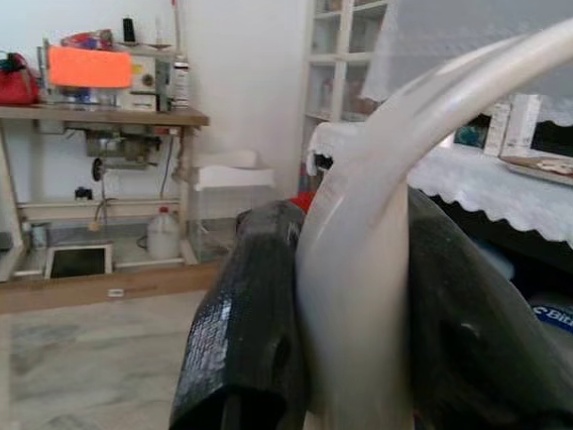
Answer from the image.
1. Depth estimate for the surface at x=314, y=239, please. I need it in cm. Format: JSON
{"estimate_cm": 6.5}
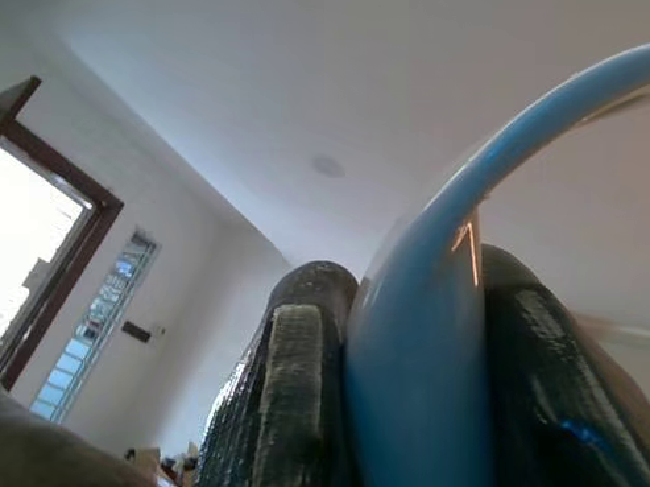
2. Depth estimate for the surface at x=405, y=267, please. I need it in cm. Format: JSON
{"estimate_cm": 6.6}
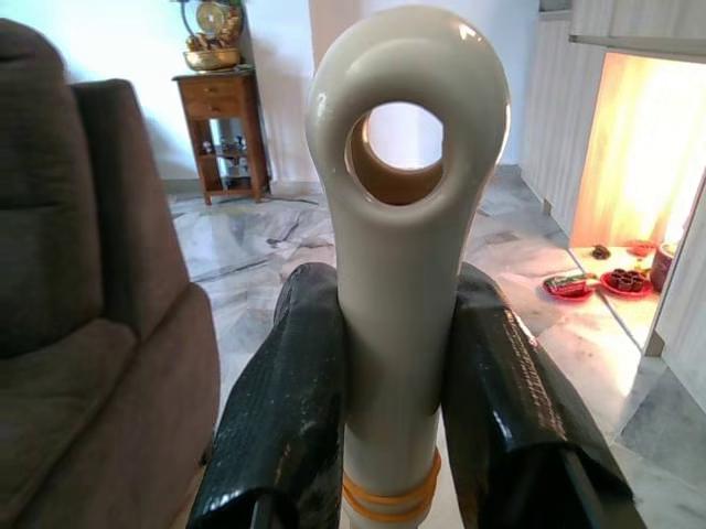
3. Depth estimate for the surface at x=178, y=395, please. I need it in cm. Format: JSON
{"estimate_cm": 78.5}
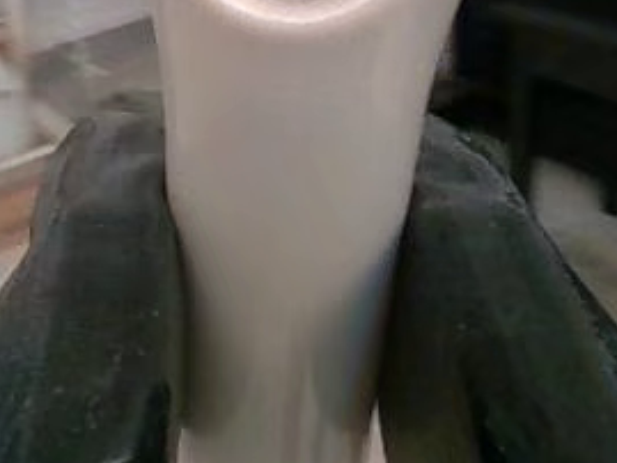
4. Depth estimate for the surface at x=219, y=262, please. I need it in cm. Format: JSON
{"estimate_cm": 7.6}
